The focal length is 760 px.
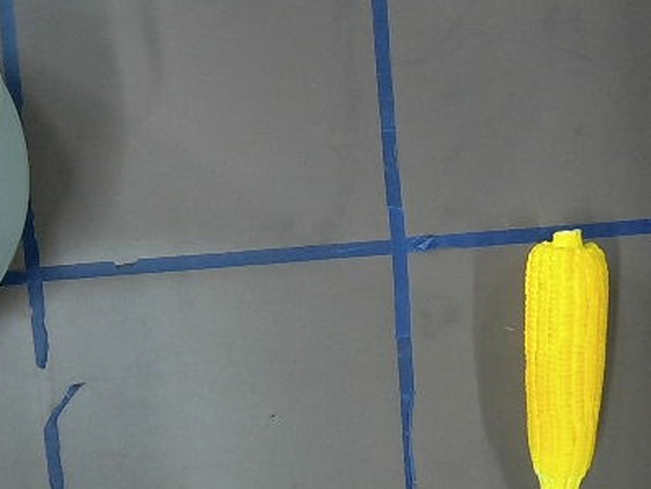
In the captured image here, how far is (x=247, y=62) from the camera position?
0.498 meters

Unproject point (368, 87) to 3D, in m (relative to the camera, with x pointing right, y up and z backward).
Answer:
(0.028, 0.102, -0.496)

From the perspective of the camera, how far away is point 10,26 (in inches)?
19.74

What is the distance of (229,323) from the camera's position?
0.510 metres

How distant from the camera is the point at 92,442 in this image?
52.0cm

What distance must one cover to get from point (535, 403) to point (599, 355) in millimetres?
49

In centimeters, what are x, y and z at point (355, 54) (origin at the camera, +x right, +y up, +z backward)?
(2.0, 12.3, -49.5)

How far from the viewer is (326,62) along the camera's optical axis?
496 mm

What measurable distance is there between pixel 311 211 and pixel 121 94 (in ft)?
0.476

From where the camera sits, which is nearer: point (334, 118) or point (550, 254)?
point (550, 254)

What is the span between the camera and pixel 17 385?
51.8cm

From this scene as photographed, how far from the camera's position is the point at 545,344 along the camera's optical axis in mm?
465

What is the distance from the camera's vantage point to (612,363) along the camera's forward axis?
503 millimetres

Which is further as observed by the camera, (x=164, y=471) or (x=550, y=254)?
(x=164, y=471)

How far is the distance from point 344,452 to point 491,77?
0.879 feet

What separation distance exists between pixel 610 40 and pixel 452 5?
0.345 ft

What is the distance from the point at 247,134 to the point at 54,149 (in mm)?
127

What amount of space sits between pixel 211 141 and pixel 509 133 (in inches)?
7.67

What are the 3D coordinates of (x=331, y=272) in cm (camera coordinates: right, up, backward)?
(0.4, -1.9, -50.5)

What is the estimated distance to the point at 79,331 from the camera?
0.514 m

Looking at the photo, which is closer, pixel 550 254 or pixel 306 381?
pixel 550 254
